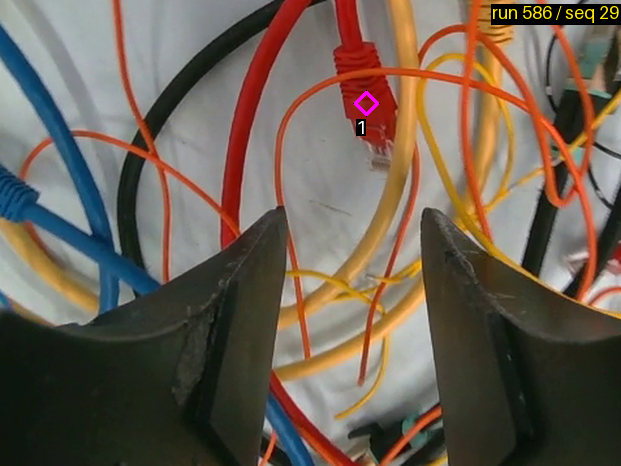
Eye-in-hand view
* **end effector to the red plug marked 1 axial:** 2.4 cm
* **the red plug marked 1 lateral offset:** 0.4 cm right
